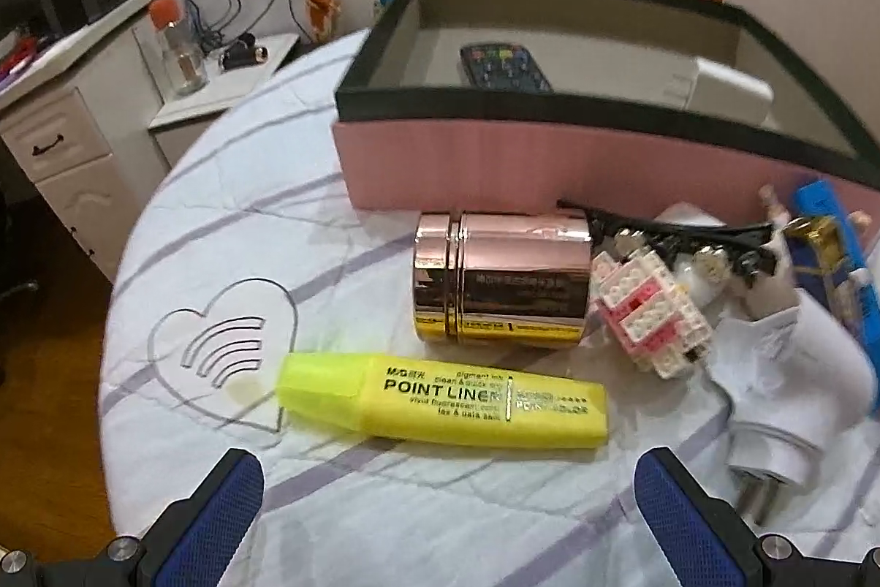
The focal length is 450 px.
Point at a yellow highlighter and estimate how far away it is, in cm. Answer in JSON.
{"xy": [449, 401], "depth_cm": 13.0}
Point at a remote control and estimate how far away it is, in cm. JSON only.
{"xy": [503, 70], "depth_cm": 22.9}
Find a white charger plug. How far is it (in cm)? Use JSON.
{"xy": [781, 387], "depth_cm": 10.6}
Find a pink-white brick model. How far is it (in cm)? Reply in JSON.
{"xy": [650, 310], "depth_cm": 11.7}
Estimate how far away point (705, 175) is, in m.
0.16
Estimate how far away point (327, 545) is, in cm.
11.9
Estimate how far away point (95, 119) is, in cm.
63.0
